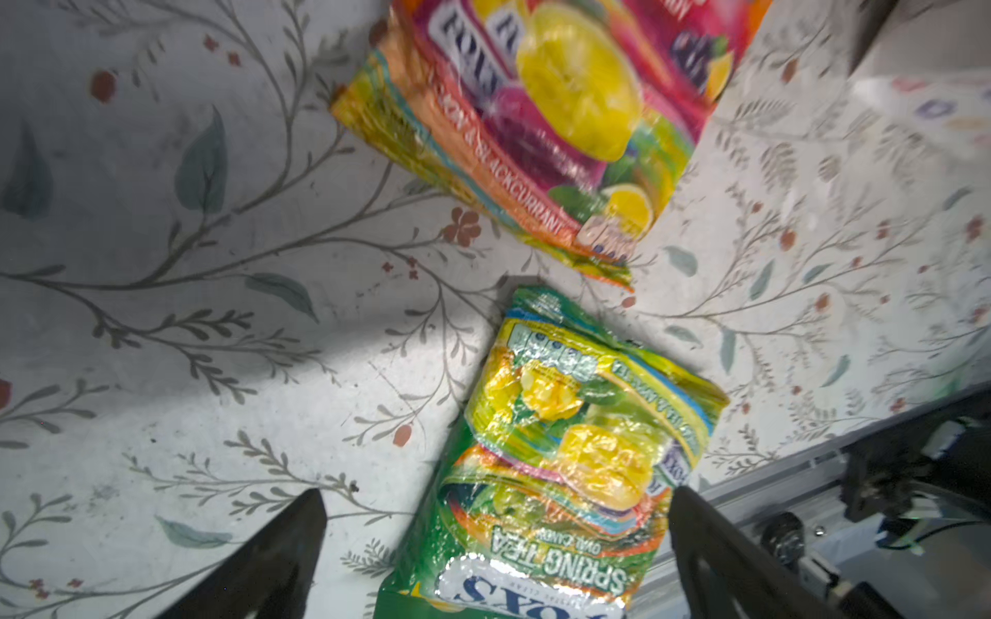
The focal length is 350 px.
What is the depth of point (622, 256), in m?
0.153
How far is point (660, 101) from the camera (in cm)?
12.4
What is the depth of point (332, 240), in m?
0.132
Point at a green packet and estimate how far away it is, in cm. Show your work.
Location: (583, 430)
Edges: (445, 446), (659, 543)
Size in the image = √((659 - 445)² + (543 - 446)²) = 235 px
Physical size ≈ 11.7 cm
Distance from the camera = focal length · physical size / size in the image = 350 · 11.7 / 235 = 17.4 cm
